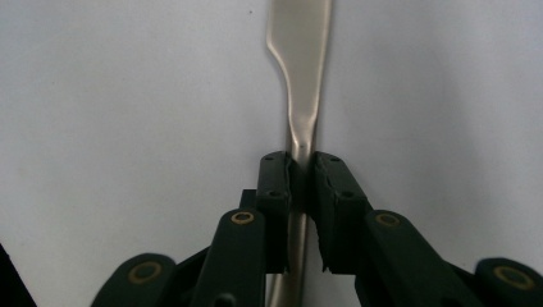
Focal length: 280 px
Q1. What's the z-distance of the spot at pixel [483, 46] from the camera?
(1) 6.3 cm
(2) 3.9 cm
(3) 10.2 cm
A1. (3)

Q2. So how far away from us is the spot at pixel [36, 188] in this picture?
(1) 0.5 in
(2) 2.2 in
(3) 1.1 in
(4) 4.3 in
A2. (4)

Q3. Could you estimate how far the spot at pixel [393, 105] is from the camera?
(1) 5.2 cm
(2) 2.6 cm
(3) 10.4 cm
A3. (3)

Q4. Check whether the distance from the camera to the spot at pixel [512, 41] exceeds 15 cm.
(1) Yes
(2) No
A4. (2)

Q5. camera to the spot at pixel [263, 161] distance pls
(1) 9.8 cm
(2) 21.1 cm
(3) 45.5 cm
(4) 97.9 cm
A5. (1)

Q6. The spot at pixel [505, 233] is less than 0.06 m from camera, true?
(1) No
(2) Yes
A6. (1)

